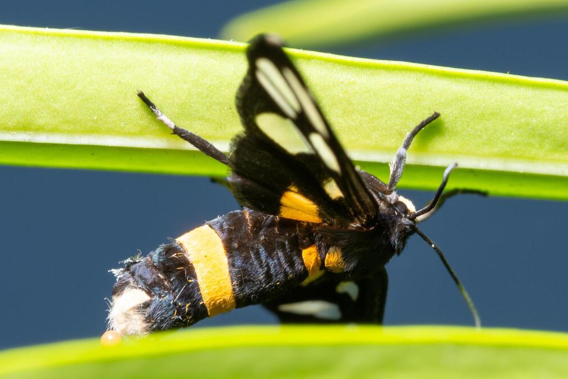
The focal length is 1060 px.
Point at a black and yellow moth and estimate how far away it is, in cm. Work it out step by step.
Position in the image: (281, 220)
Edge pixels: (111, 332), (435, 113)
Size in pixels = sqrt((435 - 111)^2 + (332 - 113)^2) = 391 px
True size ≈ 1.8 cm
Depth = focal length * true size / size in pixels = 1060 * 1.8 / 391 = 4.9 cm
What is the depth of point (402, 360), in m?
0.036
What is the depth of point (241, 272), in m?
0.049
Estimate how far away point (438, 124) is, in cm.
4.5
